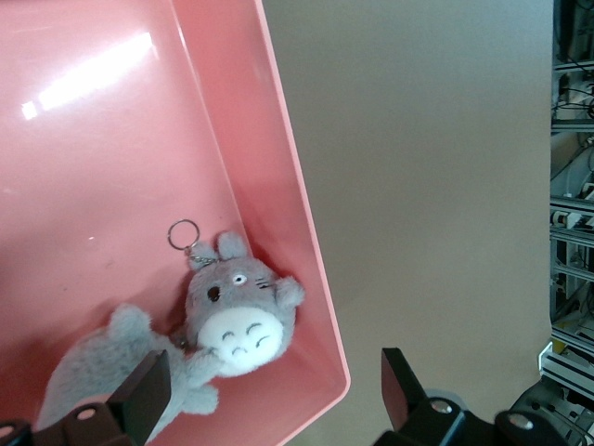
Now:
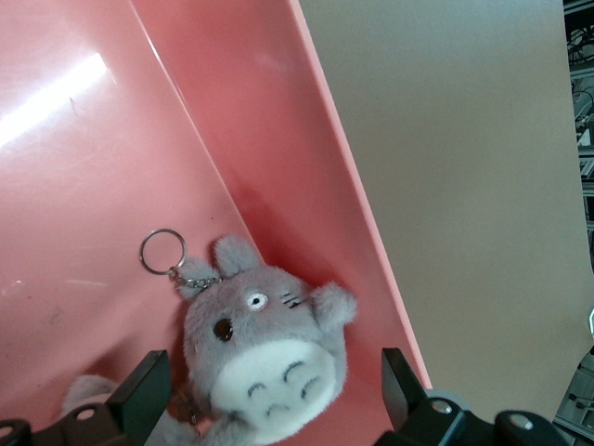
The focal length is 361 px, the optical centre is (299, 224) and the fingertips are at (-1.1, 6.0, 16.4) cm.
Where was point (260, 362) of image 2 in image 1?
[233, 319]
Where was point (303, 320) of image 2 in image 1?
[267, 297]
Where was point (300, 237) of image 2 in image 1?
[276, 242]
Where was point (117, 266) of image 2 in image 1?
[152, 238]
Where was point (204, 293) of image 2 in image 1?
[206, 267]
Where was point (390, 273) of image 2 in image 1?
[324, 277]
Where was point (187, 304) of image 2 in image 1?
[193, 273]
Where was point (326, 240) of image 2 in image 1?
[290, 248]
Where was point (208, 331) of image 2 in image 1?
[204, 292]
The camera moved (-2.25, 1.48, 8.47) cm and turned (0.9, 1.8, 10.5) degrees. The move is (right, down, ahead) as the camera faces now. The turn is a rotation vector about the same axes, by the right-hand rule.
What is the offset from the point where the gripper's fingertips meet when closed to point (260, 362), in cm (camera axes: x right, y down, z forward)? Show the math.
Same point in image 1: (233, 319)
Lens distortion: small
With the camera's turn undone = (233, 319) rotated by (-0.9, -1.8, -10.5) degrees = (240, 337)
Shift in y = 337 - 362 = -25 px
Pixels from centre = 337 - 224 = 113 px
Depth = (focal length * move down - pixels from centre * move ahead) / shift = (361 * 1.48 - 113 * 8.47) / (-25) = (534.28 - 957.11) / (-25) = -422.83 / (-25) = 16.9 cm
Right of the camera = (x - centre x) * depth / focal length = (260 - 299) * 16.9 / 361 = -1.8 cm
Down from the camera = (y - centre y) * depth / focal length = (362 - 224) * 16.9 / 361 = 6.5 cm
Offset = (right, down, depth) - fingertips = (-1.8, 6.5, 16.9) - (-1.1, 6.0, 16.4) = (-0.7, 0.5, 0.5) cm
Between the fingers? yes
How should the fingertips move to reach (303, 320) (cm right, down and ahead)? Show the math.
Same point in image 1: (267, 297)
Lens distortion: small
With the camera's turn undone = (267, 297) rotated by (-0.9, -1.8, -10.5) degrees = (270, 309)
Shift in x = 270 - 303 = -33 px
Pixels from centre = 270 - 299 = -29 px
Depth = (focal length * move right - pixels from centre * move ahead) / shift = (361 * (-2.25) - (-29) * 8.47) / (-33) = (-812.25 - (-245.63)) / (-33) = -566.62 / (-33) = 17.2 cm
Right of the camera = (x - centre x) * depth / focal length = (303 - 299) * 17.2 / 361 = 0.2 cm
Down from the camera = (y - centre y) * depth / focal length = (320 - 224) * 17.2 / 361 = 4.6 cm
Offset = (right, down, depth) - fingertips = (0.2, 4.6, 17.2) - (-1.1, 6.0, 16.4) = (1.3, -1.4, 0.8) cm
Between the fingers? maybe
